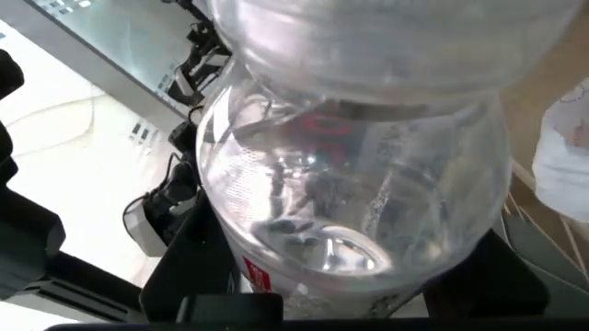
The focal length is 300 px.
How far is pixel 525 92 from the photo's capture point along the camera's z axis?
1.886ft

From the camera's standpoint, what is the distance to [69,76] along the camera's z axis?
8.261ft

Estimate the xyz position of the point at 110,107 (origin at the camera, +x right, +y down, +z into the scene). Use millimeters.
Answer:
(-1820, -567, 2960)

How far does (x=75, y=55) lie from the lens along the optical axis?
8.202ft

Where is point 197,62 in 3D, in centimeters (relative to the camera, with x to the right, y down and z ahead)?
(-53.8, -56.9, 166.7)

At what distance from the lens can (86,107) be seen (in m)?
2.737

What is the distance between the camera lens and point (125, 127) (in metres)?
3.097

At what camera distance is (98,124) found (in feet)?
9.411

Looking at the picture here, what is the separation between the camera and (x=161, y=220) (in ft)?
2.262

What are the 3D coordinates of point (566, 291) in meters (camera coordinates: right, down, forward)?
(0.804, 0.379, 0.879)

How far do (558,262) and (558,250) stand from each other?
2.19 inches

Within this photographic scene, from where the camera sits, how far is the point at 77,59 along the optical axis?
251.7 centimetres

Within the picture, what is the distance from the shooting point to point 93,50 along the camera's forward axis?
2.548 m

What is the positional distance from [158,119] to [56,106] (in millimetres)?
830
